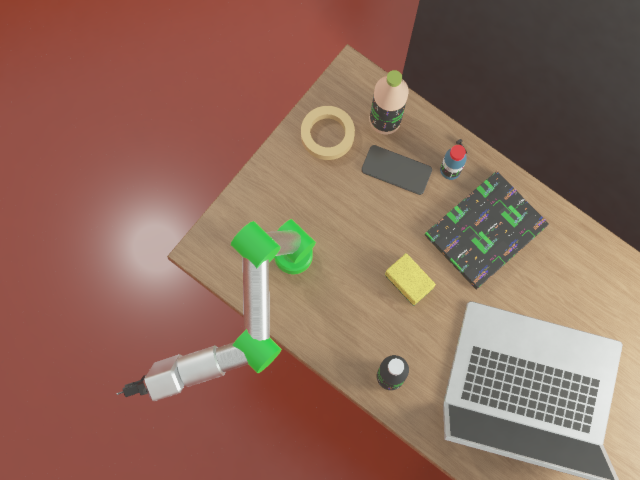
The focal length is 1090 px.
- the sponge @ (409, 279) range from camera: 2.22 meters
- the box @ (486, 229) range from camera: 2.27 meters
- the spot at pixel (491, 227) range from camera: 2.27 meters
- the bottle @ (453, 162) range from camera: 2.24 meters
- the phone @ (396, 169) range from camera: 2.32 meters
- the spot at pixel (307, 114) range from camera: 2.33 meters
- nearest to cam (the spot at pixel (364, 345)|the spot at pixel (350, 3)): The spot at pixel (364, 345)
